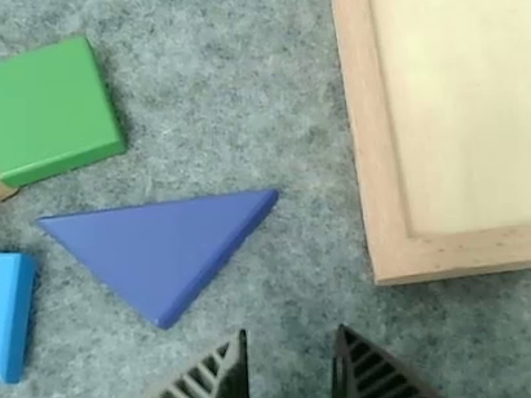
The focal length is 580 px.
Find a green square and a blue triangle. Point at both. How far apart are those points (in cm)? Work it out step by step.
Green square: pixel (45, 110), depth ≈ 16.8 cm
Blue triangle: pixel (158, 252), depth ≈ 15.5 cm
Difference in the image plane ≈ 5.4 cm
Depth difference = 16.8 − 15.5 = 1.3 cm
Total distance = √(difference in the image plane² + depth difference²) = √(5.4² + 1.3²) = 5.6 cm
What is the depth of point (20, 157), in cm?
16.5
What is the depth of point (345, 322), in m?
0.15
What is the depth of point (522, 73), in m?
0.17
